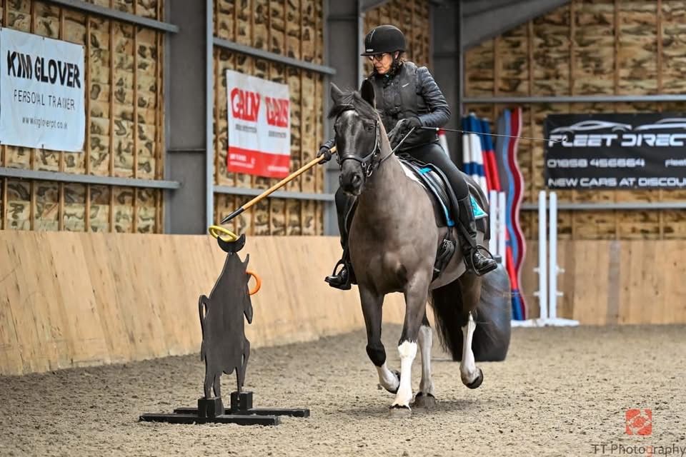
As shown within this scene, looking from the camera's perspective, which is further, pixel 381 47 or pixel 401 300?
pixel 401 300

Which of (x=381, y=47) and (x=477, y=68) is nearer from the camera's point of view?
(x=381, y=47)

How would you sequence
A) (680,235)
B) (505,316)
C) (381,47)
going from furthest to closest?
(680,235)
(505,316)
(381,47)

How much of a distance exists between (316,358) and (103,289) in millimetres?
3776

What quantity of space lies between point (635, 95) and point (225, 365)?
24.1m

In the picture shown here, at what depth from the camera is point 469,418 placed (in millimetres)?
13609

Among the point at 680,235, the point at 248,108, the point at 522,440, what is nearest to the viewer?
the point at 522,440

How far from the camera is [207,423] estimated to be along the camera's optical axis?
43.4 ft

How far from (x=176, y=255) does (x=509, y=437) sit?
32.6 feet

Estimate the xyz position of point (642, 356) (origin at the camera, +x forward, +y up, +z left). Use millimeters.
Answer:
(23266, -1311, -3056)

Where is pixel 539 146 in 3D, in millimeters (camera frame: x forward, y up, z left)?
(36906, 1327, -3192)

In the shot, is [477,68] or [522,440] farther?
[477,68]

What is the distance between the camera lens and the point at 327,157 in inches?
534

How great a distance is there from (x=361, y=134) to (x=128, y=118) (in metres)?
10.6

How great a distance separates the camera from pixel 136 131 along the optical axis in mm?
23234

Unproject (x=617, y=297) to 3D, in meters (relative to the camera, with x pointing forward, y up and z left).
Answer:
(35.16, -1.06, -4.23)

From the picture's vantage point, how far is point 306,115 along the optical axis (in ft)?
99.5

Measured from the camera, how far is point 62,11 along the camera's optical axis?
21016mm

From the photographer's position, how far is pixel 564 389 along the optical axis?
1705 centimetres

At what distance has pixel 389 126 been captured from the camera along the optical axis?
14.8 m

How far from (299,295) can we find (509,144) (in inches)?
449

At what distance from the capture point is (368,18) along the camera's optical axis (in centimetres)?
3316

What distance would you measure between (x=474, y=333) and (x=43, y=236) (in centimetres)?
439
